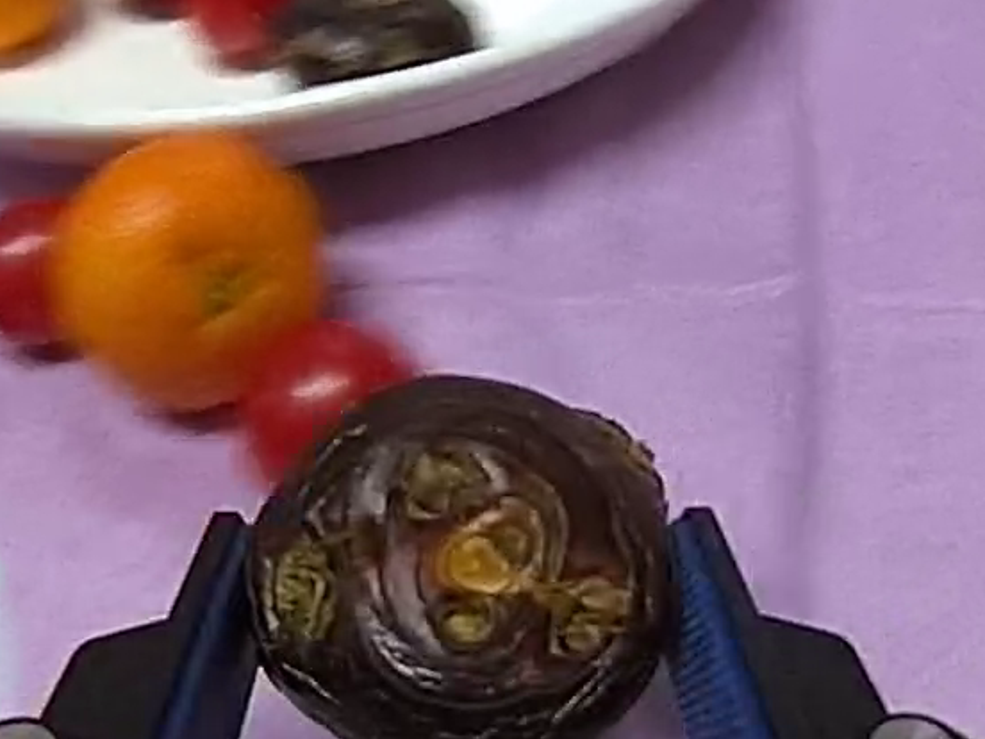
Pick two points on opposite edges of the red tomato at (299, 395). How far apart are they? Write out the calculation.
True size ≈ 2.5 cm
Edges: (248, 436), (377, 334)
Apparent size = sqrt((377 - 248)^2 + (436 - 334)^2) = 164 px
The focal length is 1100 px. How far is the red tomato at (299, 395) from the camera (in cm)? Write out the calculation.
Distance = focal length * true size / apparent size = 1100 * 2.5 / 164 = 16.8 cm
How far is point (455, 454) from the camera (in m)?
0.110
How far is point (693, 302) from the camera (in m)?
0.192
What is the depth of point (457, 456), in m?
0.110
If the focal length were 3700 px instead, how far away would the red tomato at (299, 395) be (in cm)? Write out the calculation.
Distance = focal length * true size / apparent size = 3700 * 2.5 / 164 = 56.4 cm
